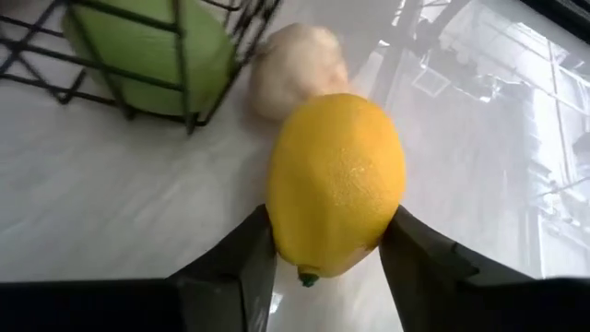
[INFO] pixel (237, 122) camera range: 149 millimetres
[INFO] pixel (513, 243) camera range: 172 millimetres
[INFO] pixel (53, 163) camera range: 114 millimetres
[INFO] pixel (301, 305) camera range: 120 millimetres
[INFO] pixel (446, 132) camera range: 198 millimetres
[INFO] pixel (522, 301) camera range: 44 millimetres
